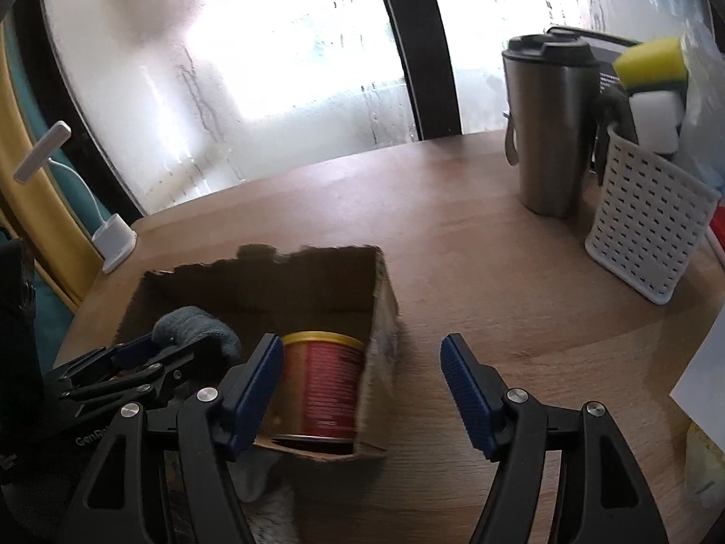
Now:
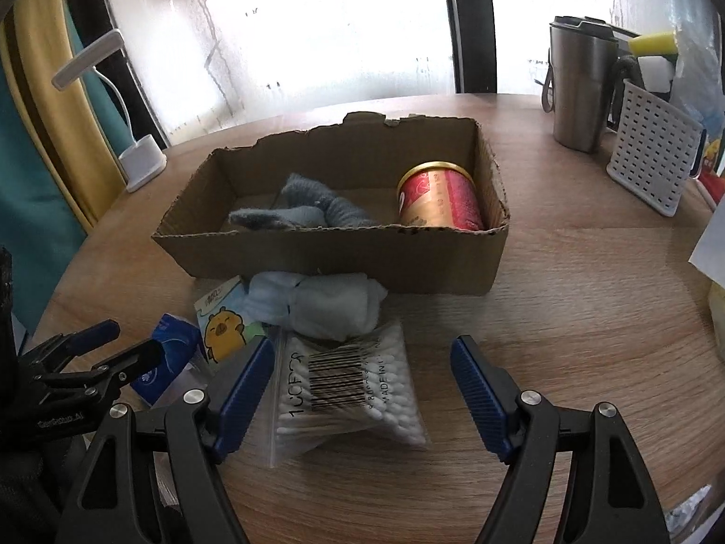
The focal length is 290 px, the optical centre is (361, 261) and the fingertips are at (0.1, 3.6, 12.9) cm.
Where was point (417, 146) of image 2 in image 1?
[309, 284]
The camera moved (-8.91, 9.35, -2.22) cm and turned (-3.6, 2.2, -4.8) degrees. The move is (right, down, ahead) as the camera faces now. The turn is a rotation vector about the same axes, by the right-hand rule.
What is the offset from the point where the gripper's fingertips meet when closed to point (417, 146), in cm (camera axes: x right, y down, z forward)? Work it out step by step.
Match in image 1: (309, 284)
Lens distortion: small
Corrected for the turn = (309, 284) rotated by (3.6, -2.2, 4.8) degrees = (297, 261)
Shift in x = 297 - 417 = -120 px
Pixels from centre = 297 - 361 = -64 px
Depth = (focal length · move right - pixels from centre · move ahead) / shift = (290 · (-8.91) - (-64) · (-2.22)) / (-120) = (-2583.9 - 142.08) / (-120) = -2725.98 / (-120) = 22.7 cm
Right of the camera ≈ 4.7 cm
Down from the camera ≈ -9.6 cm
From the fingertips = (right, down, depth) - fingertips = (4.7, -9.6, 22.7) - (0.1, 3.6, 12.9) = (4.6, -13.2, 9.8) cm
Between the fingers? no
